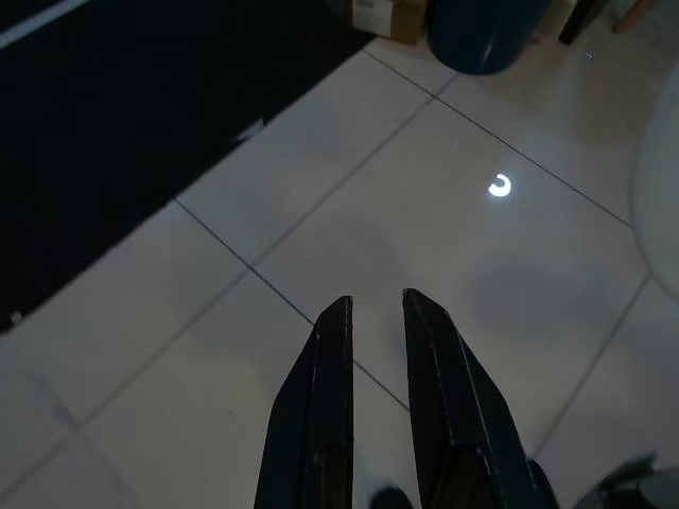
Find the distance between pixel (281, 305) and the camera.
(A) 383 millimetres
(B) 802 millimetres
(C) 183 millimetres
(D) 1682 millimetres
B
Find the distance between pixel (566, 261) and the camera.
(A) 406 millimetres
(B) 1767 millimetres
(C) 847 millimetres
C
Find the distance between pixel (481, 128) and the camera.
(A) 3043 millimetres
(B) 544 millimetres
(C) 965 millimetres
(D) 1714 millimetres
C
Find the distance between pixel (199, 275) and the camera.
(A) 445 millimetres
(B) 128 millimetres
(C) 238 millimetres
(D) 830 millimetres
D
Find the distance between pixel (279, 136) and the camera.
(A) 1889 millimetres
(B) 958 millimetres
B
